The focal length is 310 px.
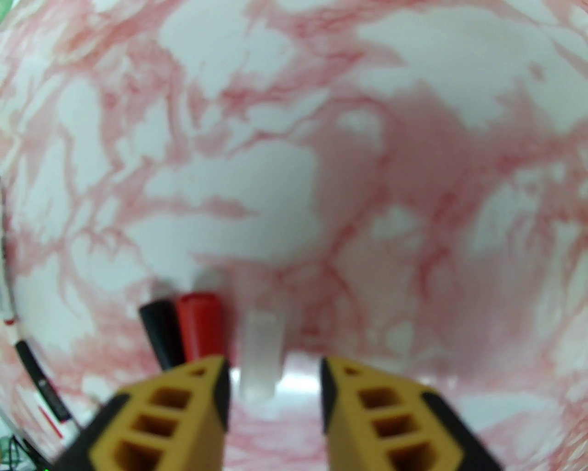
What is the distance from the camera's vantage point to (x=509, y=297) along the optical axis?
0.085 m

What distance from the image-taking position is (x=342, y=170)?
102 mm

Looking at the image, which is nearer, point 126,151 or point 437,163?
point 437,163

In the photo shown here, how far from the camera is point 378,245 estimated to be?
0.328ft

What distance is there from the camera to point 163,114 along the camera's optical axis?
4.79 inches

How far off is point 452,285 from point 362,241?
0.037 meters

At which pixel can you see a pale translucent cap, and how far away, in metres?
(262, 353), 0.113 metres

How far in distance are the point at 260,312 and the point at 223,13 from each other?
12.9cm

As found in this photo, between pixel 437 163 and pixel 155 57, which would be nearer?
pixel 437 163

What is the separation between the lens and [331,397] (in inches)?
2.89

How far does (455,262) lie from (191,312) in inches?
3.78

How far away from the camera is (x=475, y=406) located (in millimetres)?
89

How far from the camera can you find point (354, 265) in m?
0.102

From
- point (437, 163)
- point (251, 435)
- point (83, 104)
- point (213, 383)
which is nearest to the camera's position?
point (213, 383)

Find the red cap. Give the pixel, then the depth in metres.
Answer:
(199, 322), 0.106 metres

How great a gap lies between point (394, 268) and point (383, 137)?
0.045 m

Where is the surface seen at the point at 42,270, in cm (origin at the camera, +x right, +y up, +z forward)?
(-15.7, -3.3, 15.7)

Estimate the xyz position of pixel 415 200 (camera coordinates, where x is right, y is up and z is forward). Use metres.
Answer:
(0.047, 0.007, 0.096)

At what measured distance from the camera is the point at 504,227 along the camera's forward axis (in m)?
0.086
